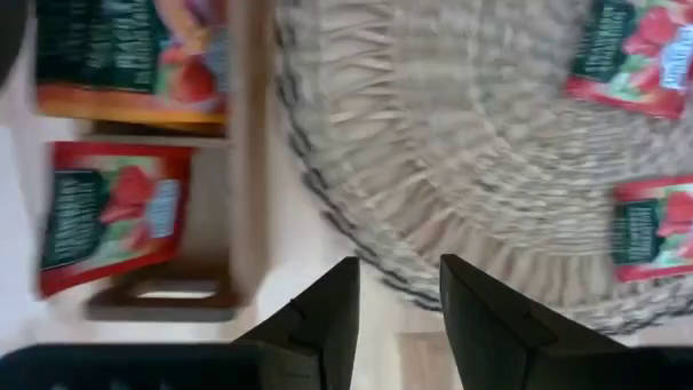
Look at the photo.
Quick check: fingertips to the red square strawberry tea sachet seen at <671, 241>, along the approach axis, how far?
127 mm.
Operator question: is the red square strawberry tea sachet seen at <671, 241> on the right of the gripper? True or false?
true
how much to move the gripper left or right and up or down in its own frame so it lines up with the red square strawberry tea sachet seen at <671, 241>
Right: 192 mm, down: 48 mm.
